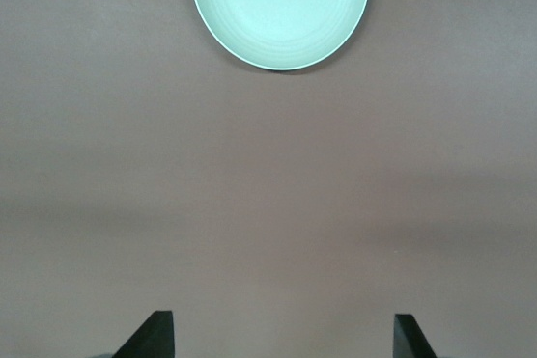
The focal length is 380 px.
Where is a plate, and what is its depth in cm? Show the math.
Pixel: (282, 10)
Endpoints: (199, 11), (363, 11)
Apparent size = 363 − 199 = 164 px
Physical size ≈ 21.1 cm
Distance from the camera = focal length × physical size ÷ apparent size = 380 × 21.1 ÷ 164 = 48.9 cm
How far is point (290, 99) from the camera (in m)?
0.531
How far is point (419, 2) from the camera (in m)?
0.499
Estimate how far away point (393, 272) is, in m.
0.608
